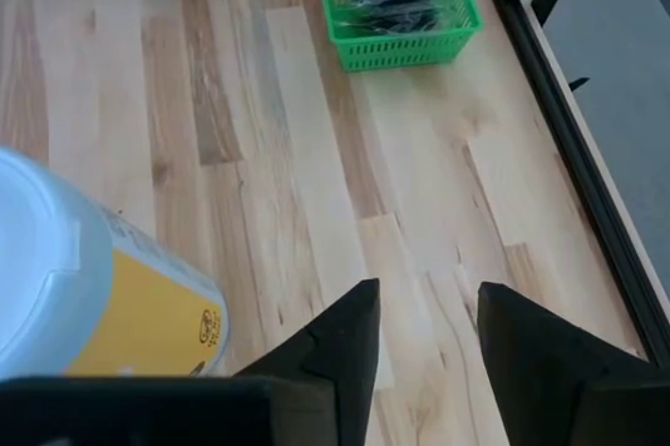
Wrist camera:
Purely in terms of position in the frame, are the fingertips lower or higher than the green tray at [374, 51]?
lower
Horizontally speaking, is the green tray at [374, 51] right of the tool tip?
no
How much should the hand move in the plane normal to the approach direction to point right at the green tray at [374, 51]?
29 mm left / 76 mm up
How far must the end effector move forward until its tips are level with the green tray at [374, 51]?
348 mm
